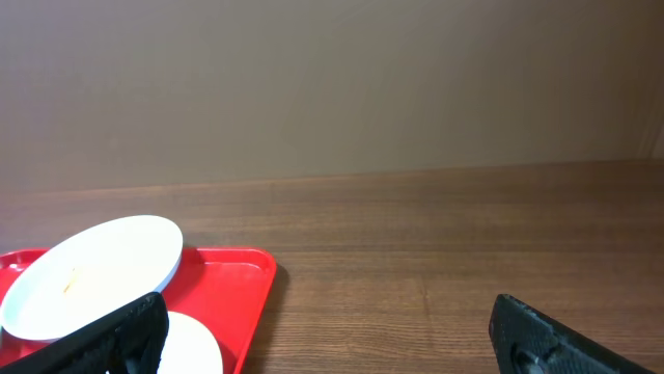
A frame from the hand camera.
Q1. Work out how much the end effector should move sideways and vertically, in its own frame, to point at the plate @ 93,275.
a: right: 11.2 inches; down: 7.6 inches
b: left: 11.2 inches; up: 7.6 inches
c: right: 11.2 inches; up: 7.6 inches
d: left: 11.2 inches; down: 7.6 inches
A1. d: left: 11.2 inches; down: 7.6 inches

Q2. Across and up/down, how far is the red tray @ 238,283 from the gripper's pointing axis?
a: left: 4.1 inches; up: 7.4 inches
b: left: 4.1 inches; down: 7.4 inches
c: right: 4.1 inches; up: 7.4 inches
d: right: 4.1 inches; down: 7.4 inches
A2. b: left: 4.1 inches; down: 7.4 inches

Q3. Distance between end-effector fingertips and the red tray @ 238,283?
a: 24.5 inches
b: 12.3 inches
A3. b: 12.3 inches

